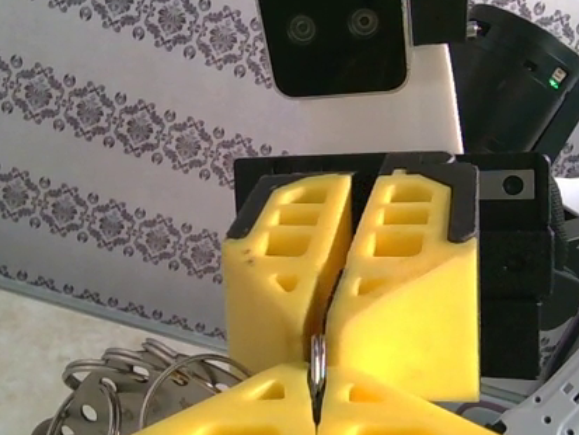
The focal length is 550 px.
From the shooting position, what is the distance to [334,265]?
119 mm

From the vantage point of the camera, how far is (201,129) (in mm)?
658

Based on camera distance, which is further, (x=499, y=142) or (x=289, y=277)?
(x=499, y=142)

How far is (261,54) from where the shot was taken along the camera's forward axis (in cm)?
62.4

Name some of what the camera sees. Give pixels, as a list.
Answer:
- keyring (317, 362)

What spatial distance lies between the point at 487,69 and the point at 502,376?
0.12 m

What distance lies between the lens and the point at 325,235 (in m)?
0.12

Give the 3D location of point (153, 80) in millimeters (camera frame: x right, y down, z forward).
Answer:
(-156, -157, 634)

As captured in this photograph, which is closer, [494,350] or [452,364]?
[452,364]

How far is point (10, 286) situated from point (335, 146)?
0.66 m

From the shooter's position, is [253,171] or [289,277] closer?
[289,277]

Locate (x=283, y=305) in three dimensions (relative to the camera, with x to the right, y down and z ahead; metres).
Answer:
(-0.001, 0.016, 0.103)

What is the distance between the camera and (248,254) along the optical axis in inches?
4.71

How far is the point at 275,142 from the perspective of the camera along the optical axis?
665 mm

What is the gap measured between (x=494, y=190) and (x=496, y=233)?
0.01 metres

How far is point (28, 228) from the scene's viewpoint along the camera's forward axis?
70.2cm

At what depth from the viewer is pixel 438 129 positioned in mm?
171

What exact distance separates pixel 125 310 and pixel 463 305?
69.9 centimetres
